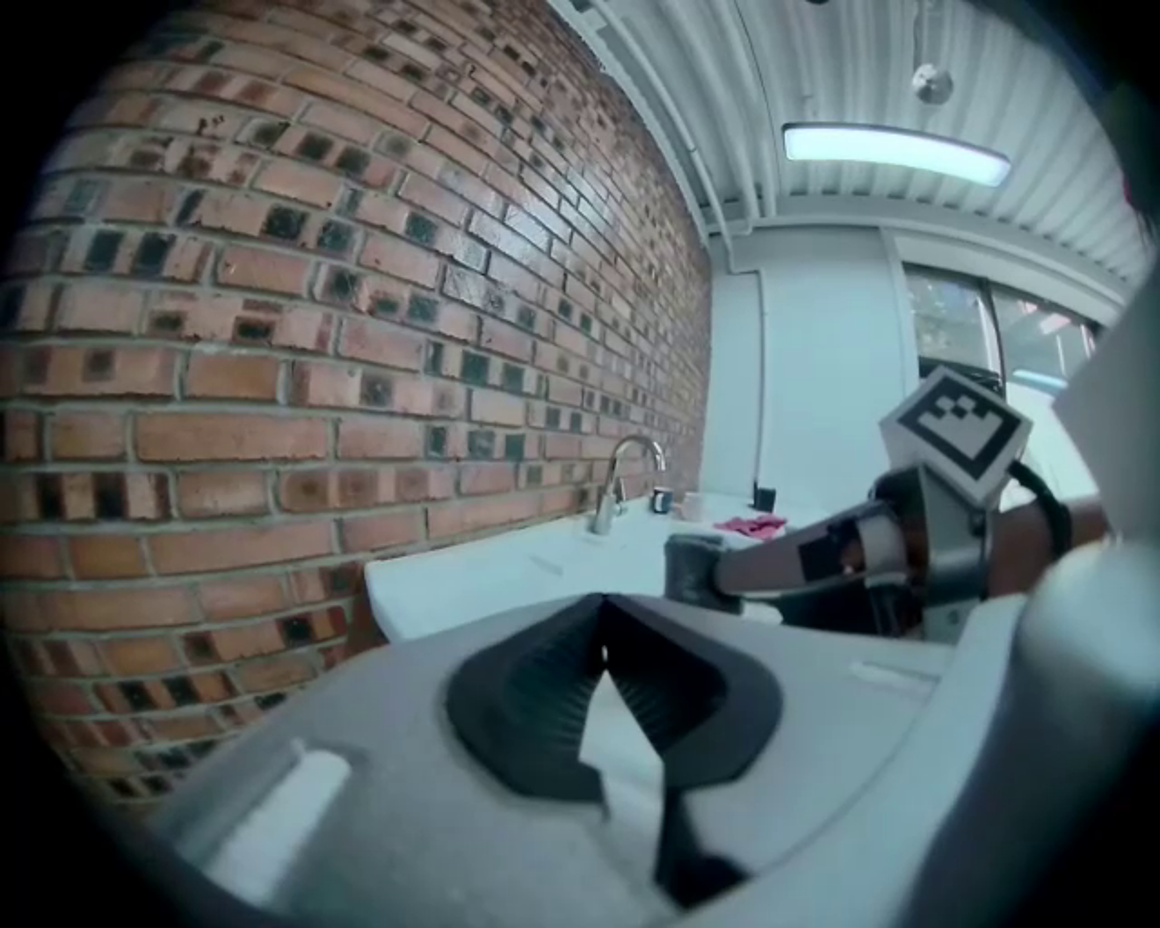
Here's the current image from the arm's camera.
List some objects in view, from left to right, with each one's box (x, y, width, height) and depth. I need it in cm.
1. silver faucet: [591, 435, 76, 100], 66.0 cm
2. black cup: [651, 488, 23, 27], 94.4 cm
3. pink cloth: [714, 515, 73, 25], 77.5 cm
4. black cup: [752, 484, 24, 29], 124.1 cm

